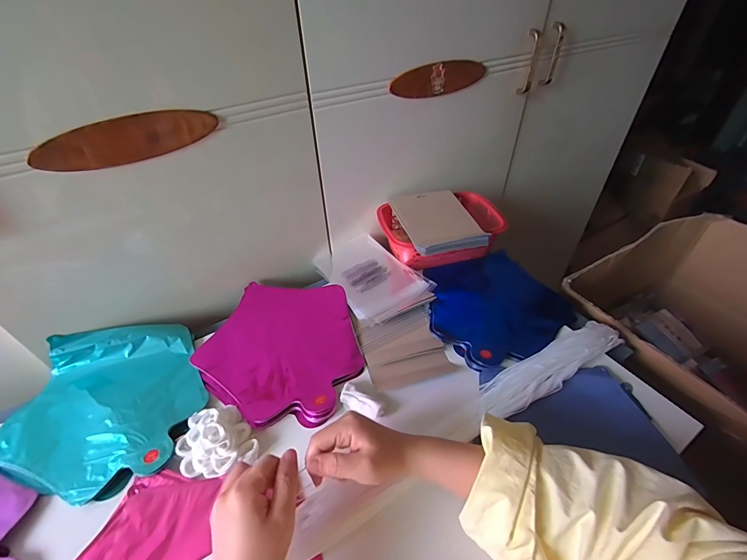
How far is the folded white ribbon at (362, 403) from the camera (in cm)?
44.1
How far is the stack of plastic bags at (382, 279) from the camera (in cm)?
61.7
